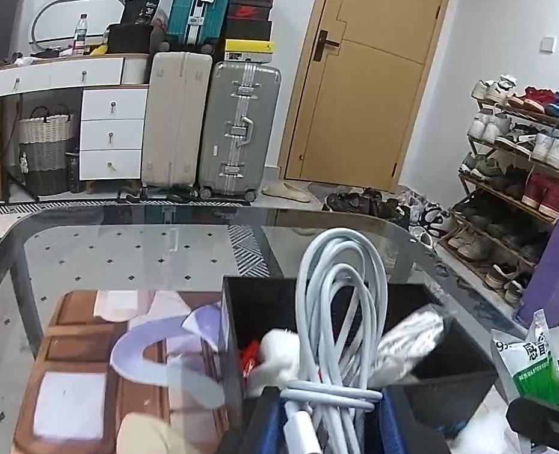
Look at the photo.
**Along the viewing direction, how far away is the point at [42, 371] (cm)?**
Approximately 23.5 centimetres.

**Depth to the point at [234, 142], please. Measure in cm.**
The depth is 185.6 centimetres.

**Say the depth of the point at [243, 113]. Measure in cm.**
I'd estimate 181.5 centimetres.

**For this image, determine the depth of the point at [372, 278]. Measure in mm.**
The depth is 135 millimetres.

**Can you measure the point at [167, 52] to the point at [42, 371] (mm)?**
The distance is about 1784 millimetres.

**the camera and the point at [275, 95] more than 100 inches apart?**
No

